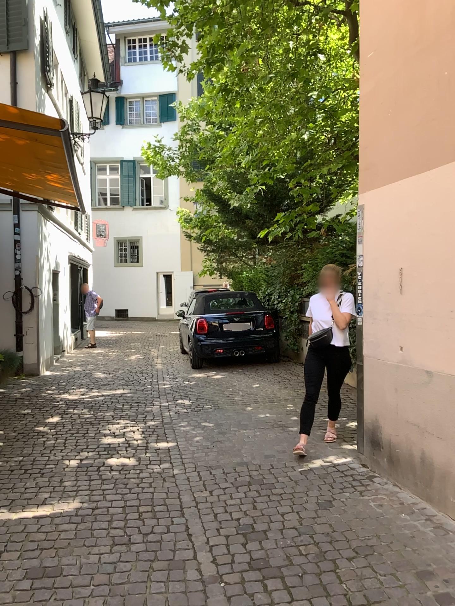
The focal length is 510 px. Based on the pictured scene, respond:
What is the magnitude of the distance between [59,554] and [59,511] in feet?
1.79

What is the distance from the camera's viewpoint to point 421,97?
129 inches

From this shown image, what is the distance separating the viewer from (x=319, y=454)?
14.0ft

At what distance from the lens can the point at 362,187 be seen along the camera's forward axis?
4.04 metres

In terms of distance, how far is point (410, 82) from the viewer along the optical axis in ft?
11.1

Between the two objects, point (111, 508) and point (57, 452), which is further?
point (57, 452)

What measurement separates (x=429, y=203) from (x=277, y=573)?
2.35 m

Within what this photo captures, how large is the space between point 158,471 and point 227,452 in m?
0.69

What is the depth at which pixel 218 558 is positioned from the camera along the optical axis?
2.72 m

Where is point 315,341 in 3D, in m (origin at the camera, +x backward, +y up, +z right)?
(-4.46, -0.35, 0.76)

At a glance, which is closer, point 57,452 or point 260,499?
point 260,499

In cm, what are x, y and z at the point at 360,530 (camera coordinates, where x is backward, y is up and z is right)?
(-296, -134, 77)

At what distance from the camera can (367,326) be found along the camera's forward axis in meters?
3.96

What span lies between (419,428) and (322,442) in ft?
4.33

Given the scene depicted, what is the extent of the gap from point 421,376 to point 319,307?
1.33 m

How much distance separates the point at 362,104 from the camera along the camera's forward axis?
4.02 meters

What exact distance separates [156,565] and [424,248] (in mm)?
2477

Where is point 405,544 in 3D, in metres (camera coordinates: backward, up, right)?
(-2.79, -1.34, 0.97)

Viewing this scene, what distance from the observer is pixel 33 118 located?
3850 mm

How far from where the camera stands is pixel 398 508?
322 cm
